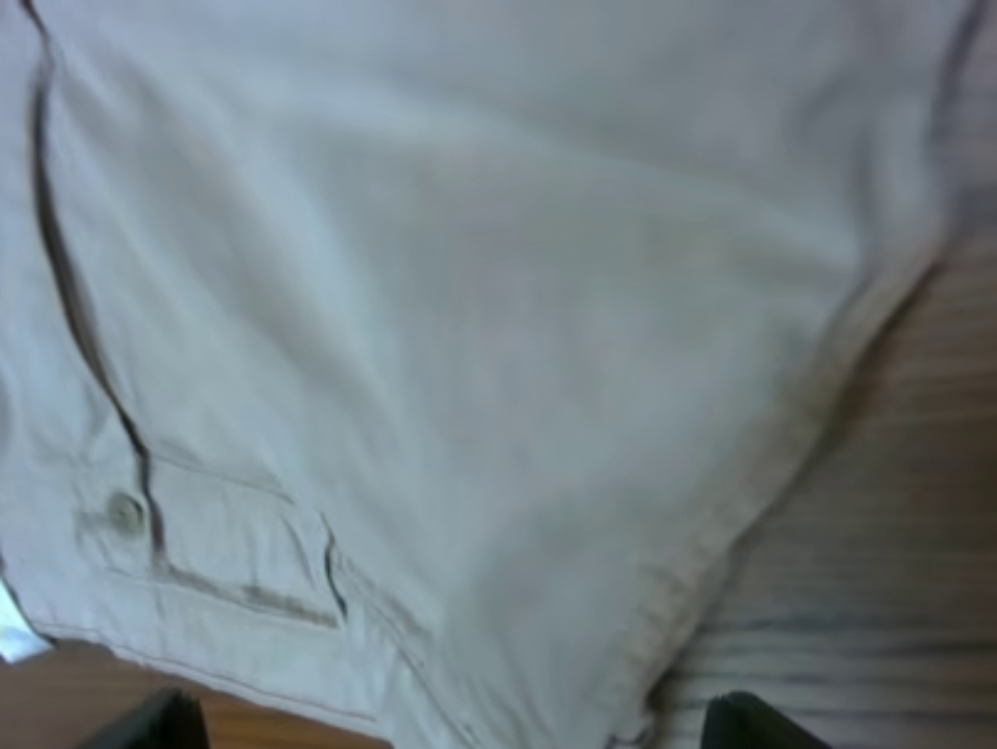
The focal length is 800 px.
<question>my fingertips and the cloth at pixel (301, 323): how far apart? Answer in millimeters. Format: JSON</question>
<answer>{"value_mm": 168}</answer>
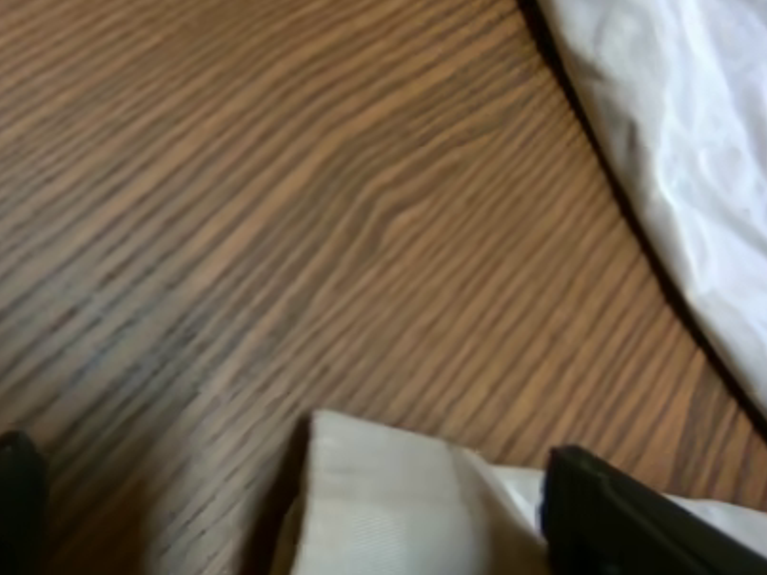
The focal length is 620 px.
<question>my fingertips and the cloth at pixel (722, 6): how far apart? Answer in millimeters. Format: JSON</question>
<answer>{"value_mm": 192}</answer>
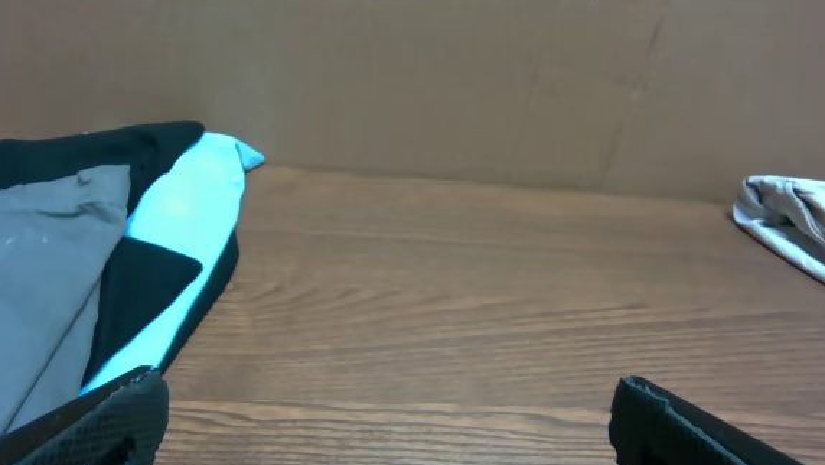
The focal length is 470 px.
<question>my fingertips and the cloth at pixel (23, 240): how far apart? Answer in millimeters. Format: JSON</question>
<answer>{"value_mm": 359}</answer>
